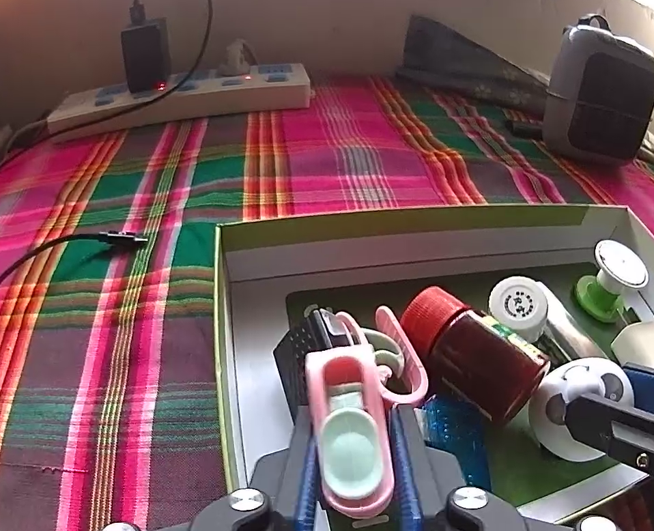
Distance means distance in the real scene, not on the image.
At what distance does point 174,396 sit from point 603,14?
650 millimetres

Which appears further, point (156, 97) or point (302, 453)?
point (156, 97)

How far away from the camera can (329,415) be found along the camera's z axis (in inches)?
4.13

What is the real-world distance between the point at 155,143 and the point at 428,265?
9.76 inches

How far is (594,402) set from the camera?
0.382ft

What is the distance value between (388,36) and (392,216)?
349 millimetres

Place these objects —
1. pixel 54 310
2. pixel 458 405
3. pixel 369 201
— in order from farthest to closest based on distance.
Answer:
pixel 369 201 → pixel 54 310 → pixel 458 405

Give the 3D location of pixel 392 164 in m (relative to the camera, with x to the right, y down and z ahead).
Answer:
(0.047, -0.074, 0.295)

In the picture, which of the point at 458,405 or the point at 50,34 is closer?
the point at 458,405

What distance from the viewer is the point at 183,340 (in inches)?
6.89

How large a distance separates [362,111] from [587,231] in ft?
0.765

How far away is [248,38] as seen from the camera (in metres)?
0.419

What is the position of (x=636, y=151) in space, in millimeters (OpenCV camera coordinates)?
(305, -125, 327)

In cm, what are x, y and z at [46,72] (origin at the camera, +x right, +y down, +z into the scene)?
(-33.5, -24.0, 38.2)

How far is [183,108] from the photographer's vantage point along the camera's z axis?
351 mm

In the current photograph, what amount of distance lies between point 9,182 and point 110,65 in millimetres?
197

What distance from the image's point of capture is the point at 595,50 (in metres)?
0.273

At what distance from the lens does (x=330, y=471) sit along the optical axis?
9.2cm

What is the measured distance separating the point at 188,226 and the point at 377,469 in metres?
0.183

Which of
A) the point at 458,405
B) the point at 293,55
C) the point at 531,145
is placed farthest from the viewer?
the point at 293,55

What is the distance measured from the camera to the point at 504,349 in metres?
0.138

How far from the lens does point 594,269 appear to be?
0.221 m

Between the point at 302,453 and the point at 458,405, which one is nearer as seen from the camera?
the point at 302,453
